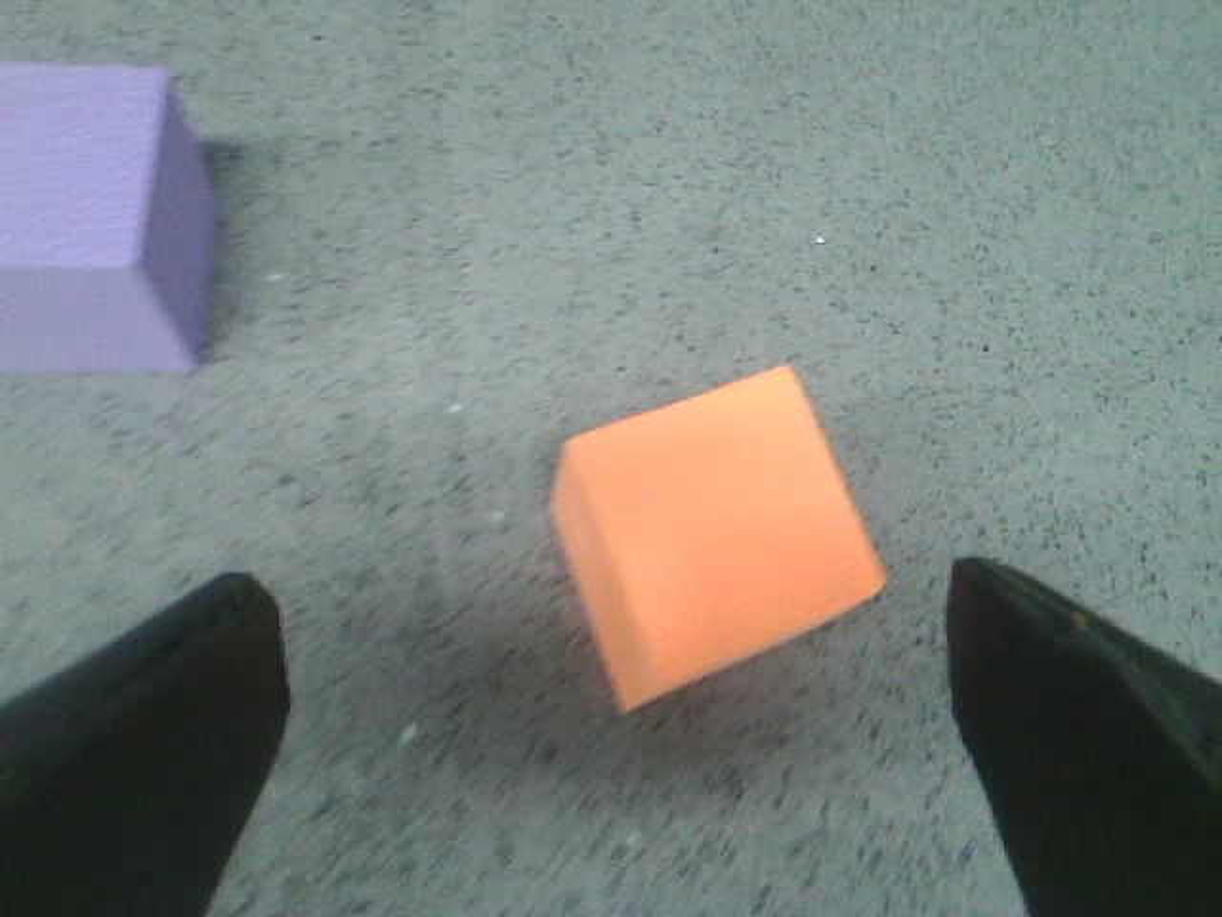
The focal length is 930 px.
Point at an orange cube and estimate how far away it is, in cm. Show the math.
Position in the image: (715, 539)
Opposite edges: (653, 411), (756, 651)
Size in the image = √((756 - 653)² + (651 - 411)²) = 261 px
Real size ≈ 5.9 cm
Distance from the camera = focal length × real size / size in the image = 930 × 5.9 / 261 = 21.0 cm
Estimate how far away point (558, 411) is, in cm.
28.4
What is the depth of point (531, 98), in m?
0.328
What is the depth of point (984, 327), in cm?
31.4
